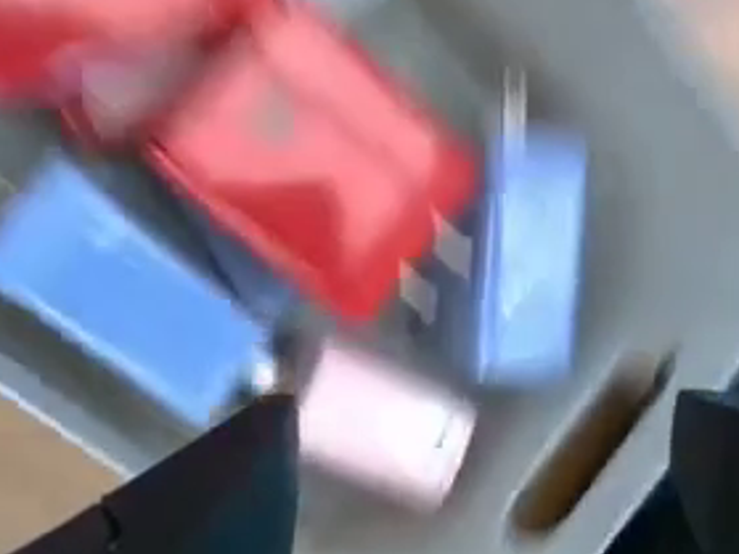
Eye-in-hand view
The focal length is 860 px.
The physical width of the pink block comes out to 2.9 centimetres.
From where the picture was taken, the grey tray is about 20.1 centimetres away.
